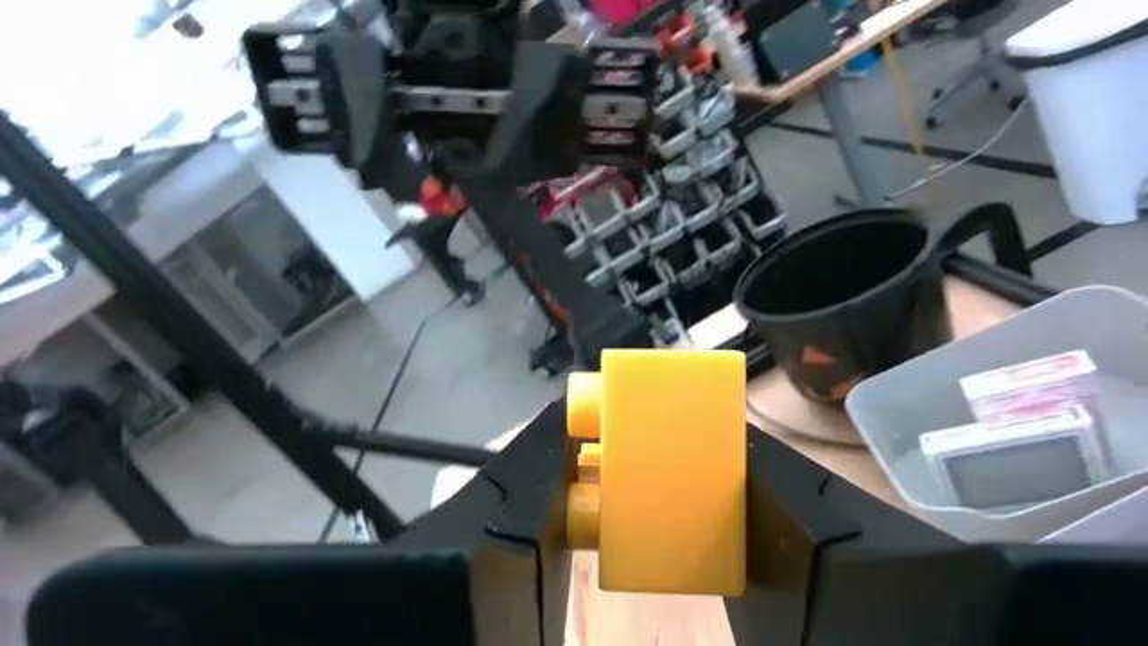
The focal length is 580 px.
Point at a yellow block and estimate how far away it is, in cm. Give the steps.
Pixel: (671, 476)
Endpoints: (672, 350), (672, 593)
Size in the image = 593 - 350 = 243 px
True size ≈ 3.0 cm
Depth = focal length × true size / size in the image = 580 × 3.0 / 243 = 7.2 cm
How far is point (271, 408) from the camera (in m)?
0.634
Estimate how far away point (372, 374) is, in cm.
447.0
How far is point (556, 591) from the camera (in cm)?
7.2
